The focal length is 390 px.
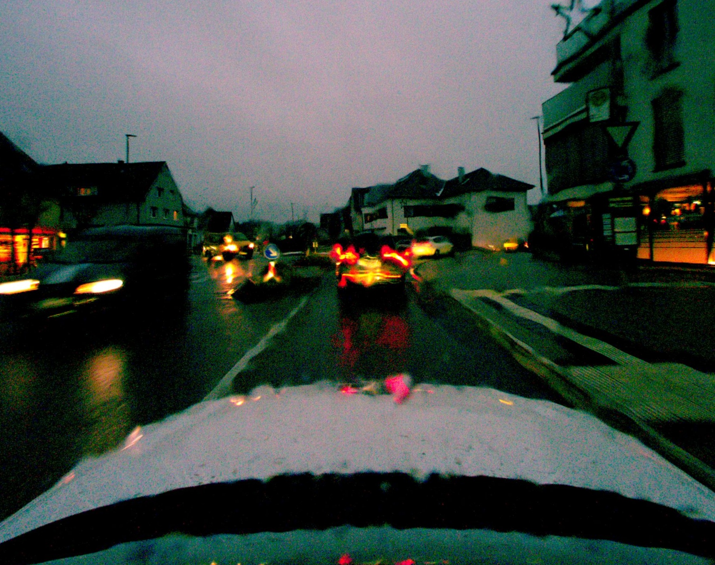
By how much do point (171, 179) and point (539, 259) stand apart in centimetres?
5148

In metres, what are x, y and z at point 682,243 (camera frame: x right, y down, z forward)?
(10.65, -1.28, 12.65)

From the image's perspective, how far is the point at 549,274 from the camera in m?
12.6

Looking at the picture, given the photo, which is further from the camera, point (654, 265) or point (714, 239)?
point (654, 265)

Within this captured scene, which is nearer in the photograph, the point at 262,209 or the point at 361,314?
the point at 361,314

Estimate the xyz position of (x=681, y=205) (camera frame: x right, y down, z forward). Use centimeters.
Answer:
(1053, -246, 1239)

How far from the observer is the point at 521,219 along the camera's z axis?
158ft

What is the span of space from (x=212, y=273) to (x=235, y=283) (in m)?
4.41

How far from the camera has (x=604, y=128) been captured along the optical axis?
26.7ft

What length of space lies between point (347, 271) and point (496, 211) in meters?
43.0

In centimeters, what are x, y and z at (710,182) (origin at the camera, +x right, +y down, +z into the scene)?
(1137, -316, 1219)

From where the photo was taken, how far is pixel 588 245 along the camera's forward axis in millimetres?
17201

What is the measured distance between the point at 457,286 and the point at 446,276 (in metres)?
3.56

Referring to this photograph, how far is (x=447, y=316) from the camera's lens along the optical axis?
7.46 meters

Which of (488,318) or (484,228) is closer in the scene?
(488,318)

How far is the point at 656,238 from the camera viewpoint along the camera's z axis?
13.7 metres

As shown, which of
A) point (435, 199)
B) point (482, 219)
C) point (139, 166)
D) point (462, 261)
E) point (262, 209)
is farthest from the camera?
point (435, 199)

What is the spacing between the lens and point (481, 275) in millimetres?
13643

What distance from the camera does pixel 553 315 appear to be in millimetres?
6540

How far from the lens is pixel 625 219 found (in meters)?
14.7

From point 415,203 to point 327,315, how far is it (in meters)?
48.9

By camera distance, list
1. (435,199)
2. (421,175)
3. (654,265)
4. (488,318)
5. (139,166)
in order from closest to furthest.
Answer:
(488,318) < (654,265) < (139,166) < (435,199) < (421,175)

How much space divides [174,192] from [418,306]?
56534 millimetres
